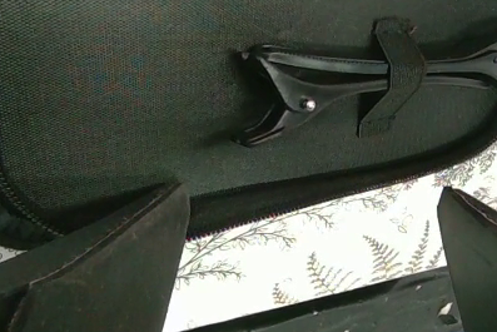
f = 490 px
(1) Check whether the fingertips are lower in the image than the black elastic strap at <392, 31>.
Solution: Yes.
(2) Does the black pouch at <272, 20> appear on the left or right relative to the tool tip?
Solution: In this image, the black pouch at <272, 20> sits on the gripper's left.
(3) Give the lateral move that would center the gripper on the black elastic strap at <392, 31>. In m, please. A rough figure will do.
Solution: The side offset from the fingertips to the black elastic strap at <392, 31> works out to 0.03 meters to the right.
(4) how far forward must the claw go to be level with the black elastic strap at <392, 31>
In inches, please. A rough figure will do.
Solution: In the pointing direction, the distance still to close between the jaws and the black elastic strap at <392, 31> is 2 inches.
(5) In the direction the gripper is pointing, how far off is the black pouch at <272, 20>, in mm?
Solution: In the pointing direction, the distance still to close between the jaws and the black pouch at <272, 20> is 40 millimeters.
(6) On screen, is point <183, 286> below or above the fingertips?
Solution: In the image, point <183, 286> is below the fingertips.
